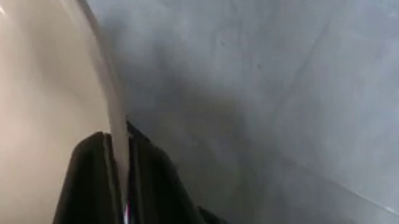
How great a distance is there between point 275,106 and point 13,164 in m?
0.567

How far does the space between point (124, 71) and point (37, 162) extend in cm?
57.5

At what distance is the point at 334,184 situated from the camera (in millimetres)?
706

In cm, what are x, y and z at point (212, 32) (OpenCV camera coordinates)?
(1.3, -10.4, 70.5)

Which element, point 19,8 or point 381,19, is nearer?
point 19,8

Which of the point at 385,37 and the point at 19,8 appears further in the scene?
the point at 385,37

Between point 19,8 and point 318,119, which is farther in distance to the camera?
point 318,119

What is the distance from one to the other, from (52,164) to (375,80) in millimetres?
598

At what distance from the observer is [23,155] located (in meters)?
0.160

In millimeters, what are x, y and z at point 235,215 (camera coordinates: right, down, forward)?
(48, 147, 723)

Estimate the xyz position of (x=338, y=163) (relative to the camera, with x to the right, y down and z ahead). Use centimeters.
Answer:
(17.4, 6.9, 70.3)

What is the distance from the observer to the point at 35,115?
0.516 ft

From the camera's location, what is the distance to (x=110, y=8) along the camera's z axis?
2.346 feet

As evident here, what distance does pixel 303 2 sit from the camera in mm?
693

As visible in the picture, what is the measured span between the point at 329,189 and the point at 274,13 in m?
0.241

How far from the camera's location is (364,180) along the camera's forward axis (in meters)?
0.702

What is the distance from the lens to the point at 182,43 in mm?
709

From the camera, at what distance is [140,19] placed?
0.712 m

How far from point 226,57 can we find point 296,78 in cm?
9.4

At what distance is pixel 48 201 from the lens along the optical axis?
0.503ft

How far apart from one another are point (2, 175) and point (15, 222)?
0.018 metres
